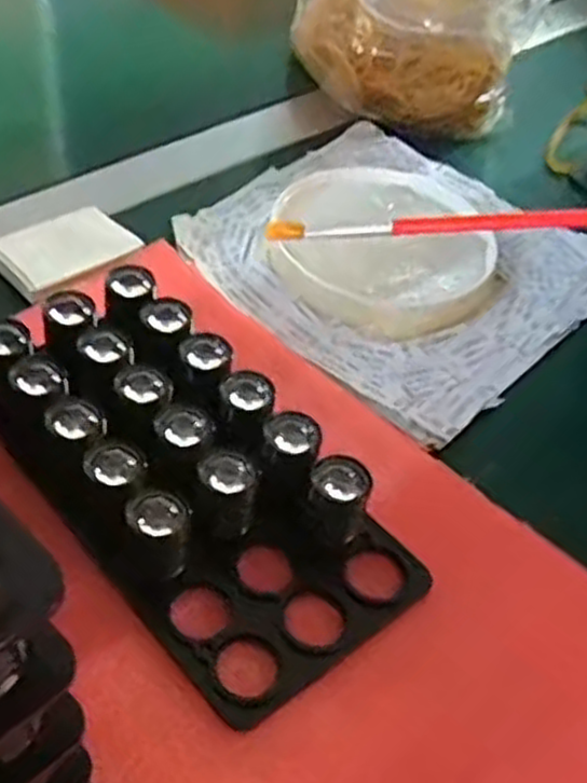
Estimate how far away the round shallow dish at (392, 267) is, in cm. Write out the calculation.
Edges: (268, 258), (499, 258)
True span ≈ 12.4 cm
Span in pixels = 499 − 268 = 231 px
Focal length ≈ 800 px
Distance from the camera = focal length × true span / span in pixels = 800 × 12.4 / 231 = 42.9 cm
